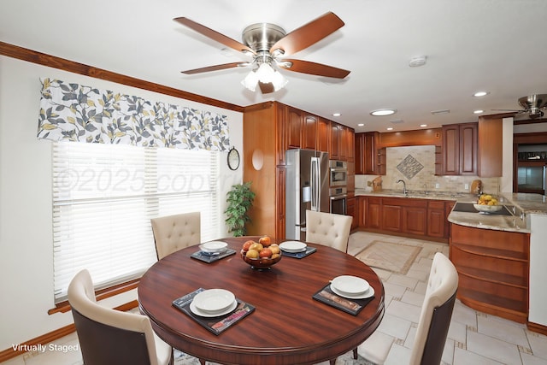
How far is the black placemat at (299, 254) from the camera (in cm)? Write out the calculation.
Opposite edges: (282, 255), (316, 249)
Physical size ≈ 26.5 cm
Size in the image = √((316 - 282)² + (255 - 249)²) = 35 px
Focal length ≈ 250 px
Depth = focal length · physical size / size in the image = 250 · 26.5 / 35 = 189.3 cm
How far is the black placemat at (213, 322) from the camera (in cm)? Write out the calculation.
Opposite edges: (172, 302), (254, 309)
Physical size ≈ 36.0 cm
Size in the image = √((254 - 172)² + (309 - 302)²) = 82 px
Depth = focal length · physical size / size in the image = 250 · 36.0 / 82 = 109.8 cm
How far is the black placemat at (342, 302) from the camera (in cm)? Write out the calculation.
Opposite edges: (315, 293), (365, 306)
Physical size ≈ 25.1 cm
Size in the image = √((365 - 315)² + (306 - 293)²) = 52 px
Depth = focal length · physical size / size in the image = 250 · 25.1 / 52 = 120.7 cm
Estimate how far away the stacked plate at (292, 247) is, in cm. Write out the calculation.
Opposite edges: (278, 246), (306, 246)
Physical size ≈ 22.7 cm
Size in the image = 306 - 278 = 28 px
Depth = focal length · physical size / size in the image = 250 · 22.7 / 28 = 202.7 cm
